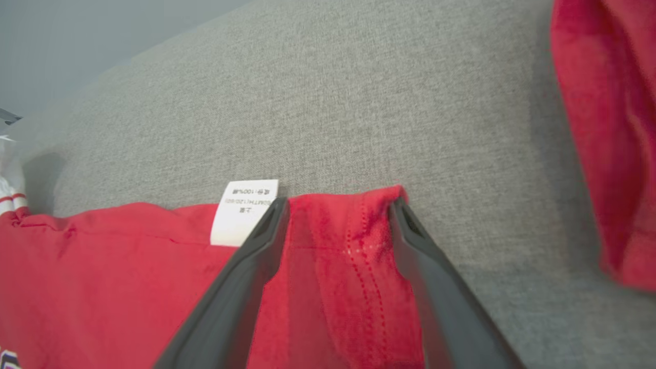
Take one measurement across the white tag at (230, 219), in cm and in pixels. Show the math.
Actual size ≈ 3.4 cm
Edges: (212, 244), (260, 180)
Size in pixels = √((260 - 212)² + (244 - 180)²) = 80 px
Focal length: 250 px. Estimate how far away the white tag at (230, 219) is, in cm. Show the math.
Depth = focal length × actual size / size in pixels = 250 × 3.4 / 80 = 10.6 cm
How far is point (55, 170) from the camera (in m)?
0.207
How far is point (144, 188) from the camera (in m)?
0.151
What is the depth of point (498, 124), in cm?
9.7
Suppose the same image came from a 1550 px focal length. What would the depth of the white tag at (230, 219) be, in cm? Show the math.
Depth = focal length × actual size / size in pixels = 1550 × 3.4 / 80 = 65.9 cm
